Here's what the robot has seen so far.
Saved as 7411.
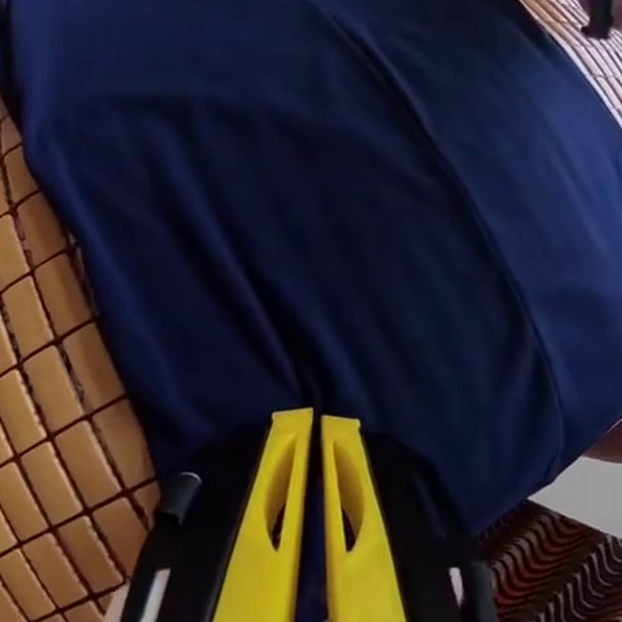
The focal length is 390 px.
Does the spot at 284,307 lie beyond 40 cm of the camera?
Nope
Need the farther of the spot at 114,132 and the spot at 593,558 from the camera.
The spot at 593,558
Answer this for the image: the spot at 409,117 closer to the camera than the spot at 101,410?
Nope
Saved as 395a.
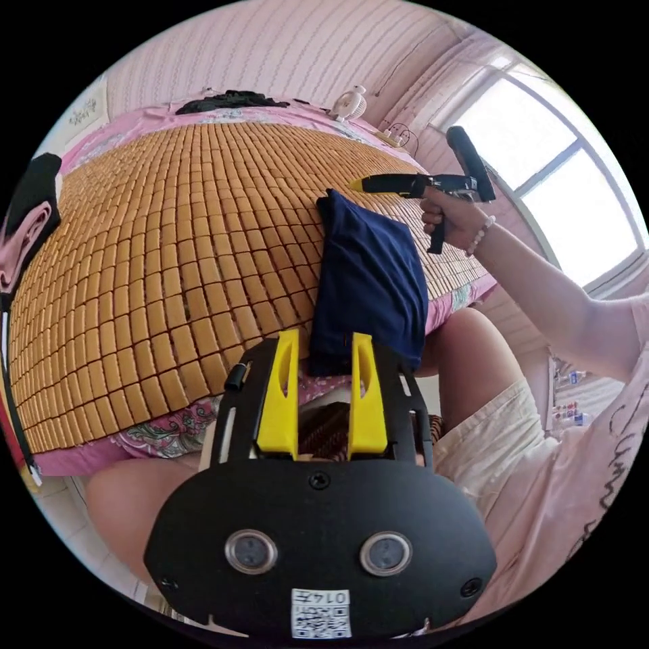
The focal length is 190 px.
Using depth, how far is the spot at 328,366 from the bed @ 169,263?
Roughly 28.2 cm
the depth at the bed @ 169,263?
Roughly 21.4 cm
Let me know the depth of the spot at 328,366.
Roughly 27.0 cm
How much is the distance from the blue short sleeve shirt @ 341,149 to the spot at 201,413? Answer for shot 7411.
Roughly 17.8 cm
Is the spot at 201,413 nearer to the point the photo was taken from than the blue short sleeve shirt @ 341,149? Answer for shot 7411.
Yep
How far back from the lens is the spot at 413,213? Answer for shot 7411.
Roughly 24.0 cm
